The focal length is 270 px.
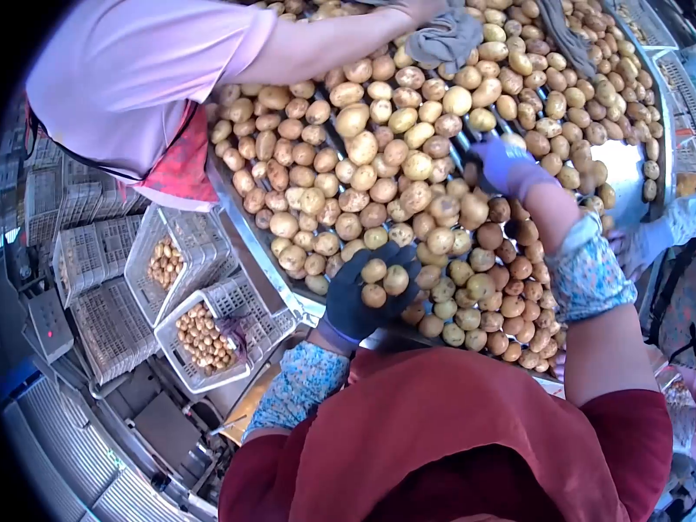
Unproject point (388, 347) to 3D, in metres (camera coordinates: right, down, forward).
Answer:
(0.069, 0.154, 0.452)

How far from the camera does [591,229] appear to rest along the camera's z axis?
0.624 feet

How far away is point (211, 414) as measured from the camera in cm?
178.9

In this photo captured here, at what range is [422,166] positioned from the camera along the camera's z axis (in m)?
0.348

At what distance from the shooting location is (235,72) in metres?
0.178

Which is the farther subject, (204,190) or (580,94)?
(204,190)

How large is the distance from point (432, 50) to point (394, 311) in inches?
15.65

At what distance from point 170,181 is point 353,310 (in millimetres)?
400

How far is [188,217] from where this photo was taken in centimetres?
96.2

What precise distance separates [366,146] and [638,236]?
536mm

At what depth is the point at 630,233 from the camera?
28.5 centimetres

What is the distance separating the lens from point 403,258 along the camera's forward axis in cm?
33.1

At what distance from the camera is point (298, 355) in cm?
33.2

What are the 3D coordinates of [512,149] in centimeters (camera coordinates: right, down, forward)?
(21.4, -15.5, 28.7)

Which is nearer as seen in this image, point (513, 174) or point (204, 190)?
point (513, 174)

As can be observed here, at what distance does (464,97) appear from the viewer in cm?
33.8

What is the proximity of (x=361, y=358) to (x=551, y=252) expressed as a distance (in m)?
0.364

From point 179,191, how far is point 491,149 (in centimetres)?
54.6

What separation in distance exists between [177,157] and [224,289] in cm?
66.2

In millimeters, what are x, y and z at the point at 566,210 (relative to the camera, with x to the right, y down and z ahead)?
(228, -58, 210)
